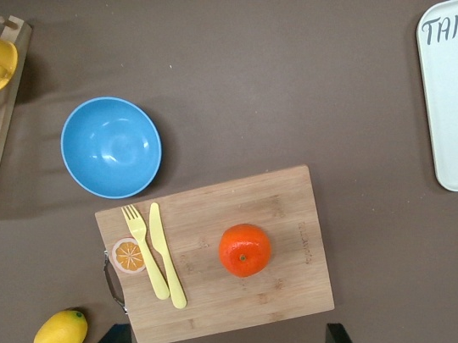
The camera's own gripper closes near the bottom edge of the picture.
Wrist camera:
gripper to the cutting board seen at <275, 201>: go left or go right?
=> Right, no doubt.
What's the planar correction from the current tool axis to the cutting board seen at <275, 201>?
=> It's 4.7 centimeters to the right and 4.2 centimeters up.
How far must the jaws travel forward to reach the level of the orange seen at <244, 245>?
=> Something like 28.3 centimeters.
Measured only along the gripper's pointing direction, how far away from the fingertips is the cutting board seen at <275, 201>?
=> About 33.3 centimeters.
